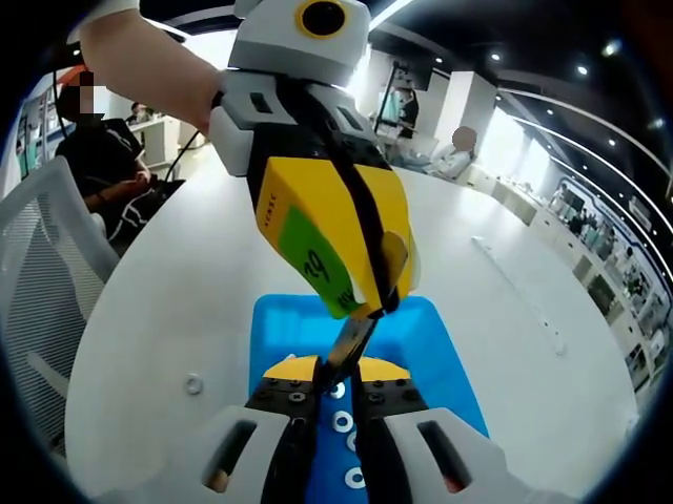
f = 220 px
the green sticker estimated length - 30 mm
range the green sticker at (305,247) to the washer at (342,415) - 116 mm
